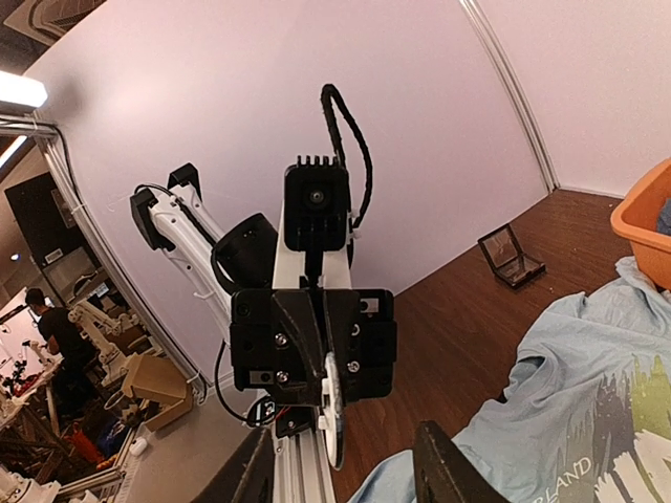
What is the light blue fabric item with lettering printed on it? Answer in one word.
Shirt
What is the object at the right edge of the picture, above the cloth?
An orange bin
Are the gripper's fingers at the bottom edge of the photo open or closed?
The gripper is open, with a gap between its two dark fingers.
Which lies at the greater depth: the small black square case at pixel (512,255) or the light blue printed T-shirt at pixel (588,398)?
the small black square case
